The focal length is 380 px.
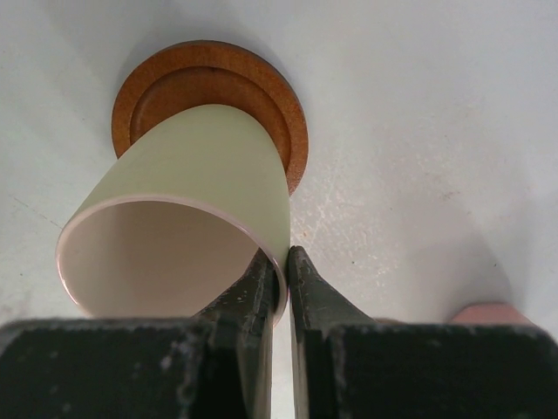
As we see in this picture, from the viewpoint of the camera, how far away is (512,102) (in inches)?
8.08

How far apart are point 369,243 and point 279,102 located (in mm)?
120

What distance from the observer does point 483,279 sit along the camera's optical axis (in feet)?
0.916

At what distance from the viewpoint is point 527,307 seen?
29.5 cm

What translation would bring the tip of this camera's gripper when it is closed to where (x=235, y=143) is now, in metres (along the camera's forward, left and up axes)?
(0.005, 0.019, 0.045)

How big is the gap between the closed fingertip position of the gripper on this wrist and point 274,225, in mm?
22

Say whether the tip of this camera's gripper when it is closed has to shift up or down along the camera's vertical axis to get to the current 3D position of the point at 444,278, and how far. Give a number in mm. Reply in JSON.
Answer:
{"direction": "down", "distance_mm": 33}

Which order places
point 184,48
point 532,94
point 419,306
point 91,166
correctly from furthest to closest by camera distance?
point 419,306 → point 91,166 → point 532,94 → point 184,48

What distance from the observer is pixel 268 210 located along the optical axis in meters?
0.132

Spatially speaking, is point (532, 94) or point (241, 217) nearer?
point (241, 217)

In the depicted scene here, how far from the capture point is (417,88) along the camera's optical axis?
20.2 centimetres

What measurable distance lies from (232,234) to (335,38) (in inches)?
4.39

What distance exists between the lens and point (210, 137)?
0.494 feet

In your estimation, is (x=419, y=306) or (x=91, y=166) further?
(x=419, y=306)

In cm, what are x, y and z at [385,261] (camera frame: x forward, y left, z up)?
(27.0, -7.7, -3.7)

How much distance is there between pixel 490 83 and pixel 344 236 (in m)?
0.125

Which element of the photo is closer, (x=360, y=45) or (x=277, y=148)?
(x=360, y=45)

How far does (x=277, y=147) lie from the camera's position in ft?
0.694

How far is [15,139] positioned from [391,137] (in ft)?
0.724

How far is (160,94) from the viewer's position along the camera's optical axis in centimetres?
19.6

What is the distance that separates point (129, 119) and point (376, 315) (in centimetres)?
23.1

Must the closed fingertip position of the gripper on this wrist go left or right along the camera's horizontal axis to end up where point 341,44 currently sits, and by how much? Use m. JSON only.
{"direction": "right", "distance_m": 0.031}

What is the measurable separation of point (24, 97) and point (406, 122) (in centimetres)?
21.3

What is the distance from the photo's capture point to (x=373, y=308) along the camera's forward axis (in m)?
0.298

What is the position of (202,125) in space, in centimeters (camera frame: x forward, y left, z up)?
(16.1, 3.3, 3.6)

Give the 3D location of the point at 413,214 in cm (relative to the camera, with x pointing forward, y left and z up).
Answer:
(24.7, -8.9, -0.3)

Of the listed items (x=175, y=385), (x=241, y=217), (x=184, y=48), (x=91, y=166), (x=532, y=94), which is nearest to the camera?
(x=175, y=385)
